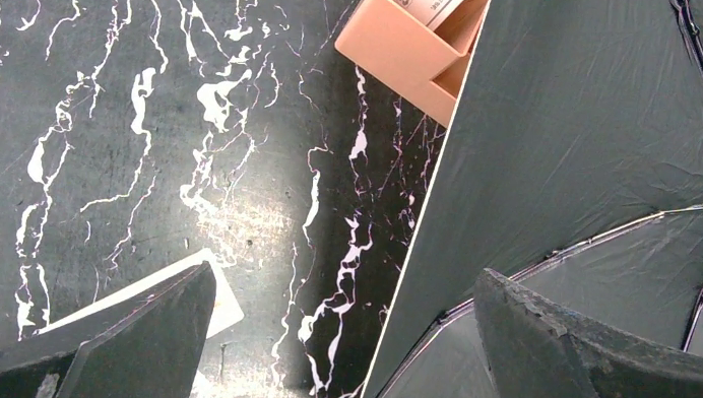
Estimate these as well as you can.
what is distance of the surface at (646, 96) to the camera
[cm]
About 36.4 cm.
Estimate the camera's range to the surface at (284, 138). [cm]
About 36.6 cm.
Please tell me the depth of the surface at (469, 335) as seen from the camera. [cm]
About 37.0 cm.
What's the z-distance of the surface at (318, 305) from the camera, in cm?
About 35.5 cm.
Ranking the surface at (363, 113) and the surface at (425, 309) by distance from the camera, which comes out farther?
The surface at (363, 113).
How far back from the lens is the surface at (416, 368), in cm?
About 32.9 cm.
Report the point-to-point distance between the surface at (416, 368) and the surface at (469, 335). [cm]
About 6.7 cm.
